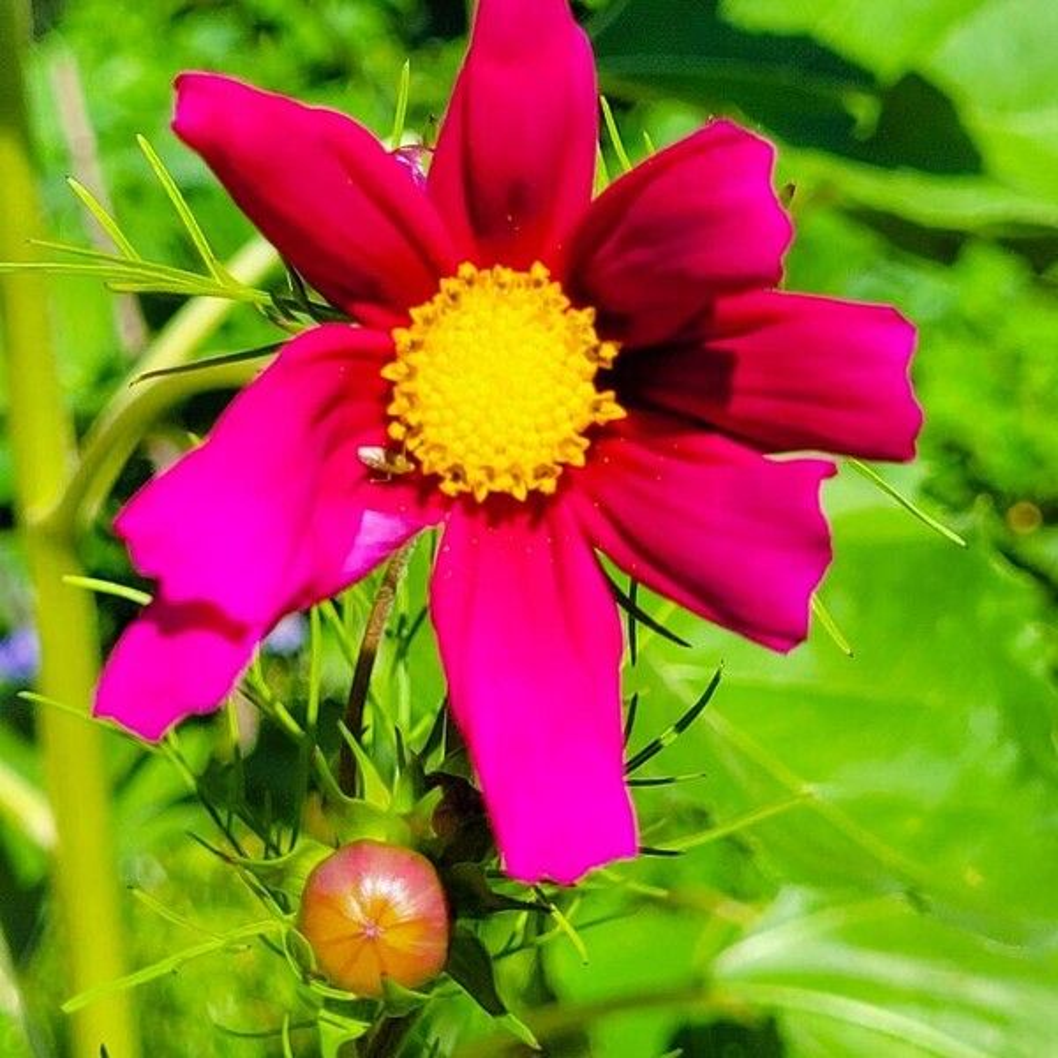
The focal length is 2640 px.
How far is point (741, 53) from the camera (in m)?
0.280
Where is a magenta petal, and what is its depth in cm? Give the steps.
Location: (535, 688)
Edges: (503, 522), (573, 879)
Span in pixels = sqrt((573 - 503)^2 + (879 - 522)^2) = 364 px
True span ≈ 2.6 cm
Depth = focal length * true span / span in pixels = 2640 * 2.6 / 364 = 18.9 cm
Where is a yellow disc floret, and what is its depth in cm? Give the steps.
Location: (498, 383)
Edges: (459, 494), (538, 265)
Span in pixels = sqrt((538 - 459)^2 + (494 - 265)^2) = 242 px
True span ≈ 1.8 cm
Depth = focal length * true span / span in pixels = 2640 * 1.8 / 242 = 19.6 cm
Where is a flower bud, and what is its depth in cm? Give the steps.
Location: (376, 917)
Edges: (334, 854), (418, 984)
Span in pixels = sqrt((418 - 334)^2 + (984 - 854)^2) = 155 px
True span ≈ 1.1 cm
Depth = focal length * true span / span in pixels = 2640 * 1.1 / 155 = 18.7 cm
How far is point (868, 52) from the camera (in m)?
0.279
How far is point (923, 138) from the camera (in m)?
0.268
